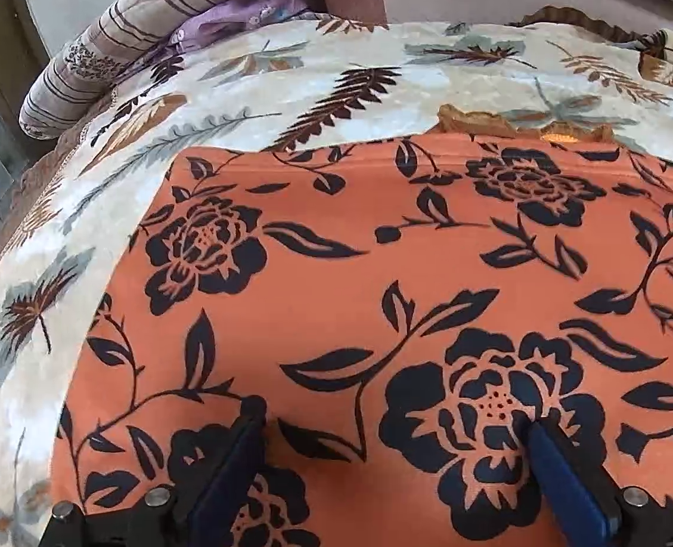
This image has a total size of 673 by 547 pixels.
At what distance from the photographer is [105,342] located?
0.15 metres

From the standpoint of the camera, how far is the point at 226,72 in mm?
434

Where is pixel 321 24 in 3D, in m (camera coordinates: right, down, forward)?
(-0.038, -0.382, 0.467)

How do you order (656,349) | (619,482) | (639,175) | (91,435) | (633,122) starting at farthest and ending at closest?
(633,122)
(639,175)
(91,435)
(656,349)
(619,482)

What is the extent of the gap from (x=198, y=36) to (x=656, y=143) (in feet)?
1.99

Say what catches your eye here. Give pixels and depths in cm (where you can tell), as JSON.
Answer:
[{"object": "purple cloth", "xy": [250, 12]}, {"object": "leaf-patterned blanket", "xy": [332, 85], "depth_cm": 34.1}, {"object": "orange garment", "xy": [452, 300], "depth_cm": 13.1}]

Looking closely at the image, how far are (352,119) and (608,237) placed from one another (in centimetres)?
22.3

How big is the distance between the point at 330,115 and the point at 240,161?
116 mm

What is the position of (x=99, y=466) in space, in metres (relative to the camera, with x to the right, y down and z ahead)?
(-0.106, 0.076, 0.117)

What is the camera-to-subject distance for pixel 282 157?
0.23 metres

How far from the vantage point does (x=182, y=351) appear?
0.14 metres

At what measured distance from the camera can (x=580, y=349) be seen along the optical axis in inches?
4.17

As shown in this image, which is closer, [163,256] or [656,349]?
[656,349]

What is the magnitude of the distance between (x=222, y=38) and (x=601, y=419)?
0.64m

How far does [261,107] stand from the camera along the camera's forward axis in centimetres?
34.4

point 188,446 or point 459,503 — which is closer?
point 459,503

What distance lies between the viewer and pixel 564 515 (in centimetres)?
6.2

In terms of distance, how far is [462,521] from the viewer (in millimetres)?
82
